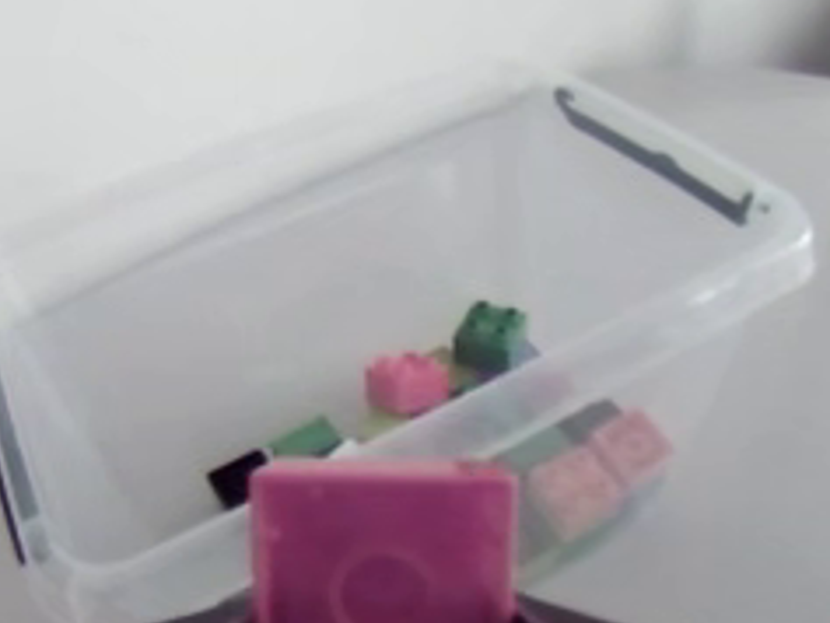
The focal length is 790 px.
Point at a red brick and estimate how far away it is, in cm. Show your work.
Pixel: (386, 589)
Endpoints: (253, 589), (513, 589)
Span in pixels = 513 - 253 = 260 px
True span ≈ 3.0 cm
Depth = focal length × true span / span in pixels = 790 × 3.0 / 260 = 9.1 cm
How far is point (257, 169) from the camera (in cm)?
32.2
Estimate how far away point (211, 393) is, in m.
0.371
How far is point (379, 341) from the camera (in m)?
0.407
